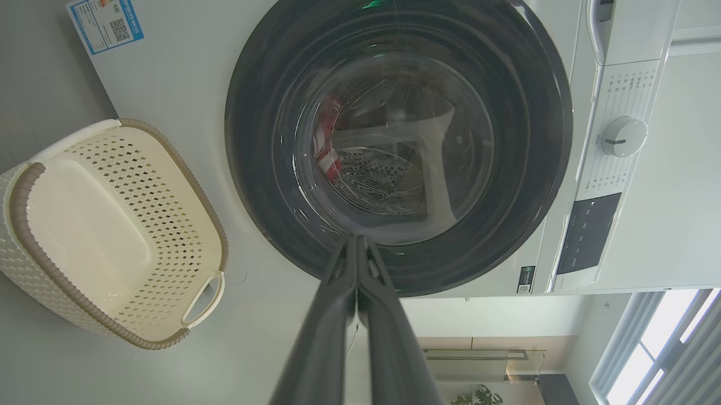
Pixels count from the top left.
Prompt: In terms of the image's left and right, which way does the control dial go to reach the basket near (114, 243)?
Response: left

Prompt: Is the control dial narrow enough to be grasped by fingers that can open only to 10 centimeters? Return a boolean.
Response: true

Prompt: To get to the control dial, what vertical direction in the photo does the basket near (114, 243) need to move in?
Response: up

